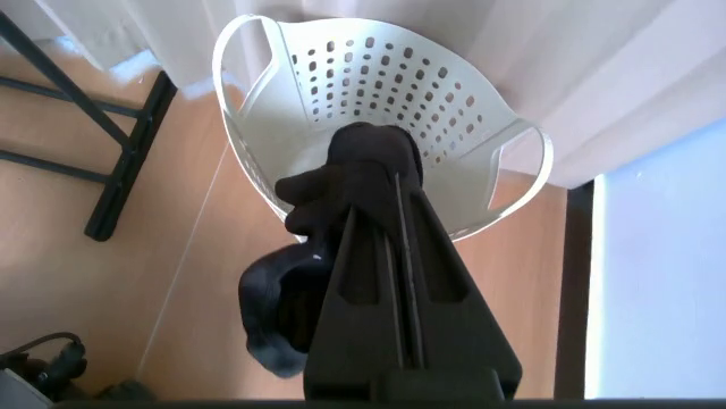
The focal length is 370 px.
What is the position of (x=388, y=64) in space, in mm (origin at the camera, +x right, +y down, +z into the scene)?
(50, -260, 677)

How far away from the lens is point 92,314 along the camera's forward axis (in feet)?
2.304

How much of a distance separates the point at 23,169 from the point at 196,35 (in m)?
0.469

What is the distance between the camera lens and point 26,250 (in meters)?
0.723

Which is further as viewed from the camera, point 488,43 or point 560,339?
point 560,339

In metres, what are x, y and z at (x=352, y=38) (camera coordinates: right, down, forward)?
(-0.015, -0.280, 0.616)

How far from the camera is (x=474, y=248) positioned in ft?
2.824

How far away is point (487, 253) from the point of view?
2.831ft

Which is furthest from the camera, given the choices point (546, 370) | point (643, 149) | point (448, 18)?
point (546, 370)

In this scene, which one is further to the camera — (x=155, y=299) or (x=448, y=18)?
(x=155, y=299)

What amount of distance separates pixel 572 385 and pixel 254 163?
775 millimetres

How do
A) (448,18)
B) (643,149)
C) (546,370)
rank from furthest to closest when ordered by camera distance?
(546,370), (643,149), (448,18)

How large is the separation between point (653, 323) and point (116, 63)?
1.217 m

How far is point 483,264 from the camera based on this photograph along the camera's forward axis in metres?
0.854

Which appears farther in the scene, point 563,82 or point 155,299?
point 155,299

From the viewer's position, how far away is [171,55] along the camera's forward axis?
0.769 meters

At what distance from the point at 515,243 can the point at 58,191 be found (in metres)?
1.026

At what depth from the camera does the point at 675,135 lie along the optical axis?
2.011 feet

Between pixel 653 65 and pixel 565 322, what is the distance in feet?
1.836

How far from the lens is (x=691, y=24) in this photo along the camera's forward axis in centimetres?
44.0

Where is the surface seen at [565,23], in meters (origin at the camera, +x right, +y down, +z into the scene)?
(0.275, -0.246, 0.493)

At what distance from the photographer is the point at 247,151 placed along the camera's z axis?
0.531 metres

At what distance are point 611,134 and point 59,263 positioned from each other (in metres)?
1.083
